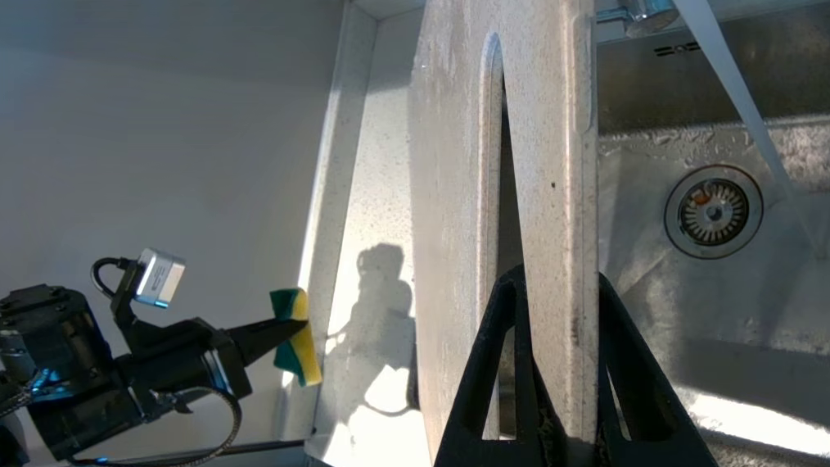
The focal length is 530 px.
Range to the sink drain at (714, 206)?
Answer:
~0.639 metres
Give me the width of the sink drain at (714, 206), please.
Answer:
~0.111 metres
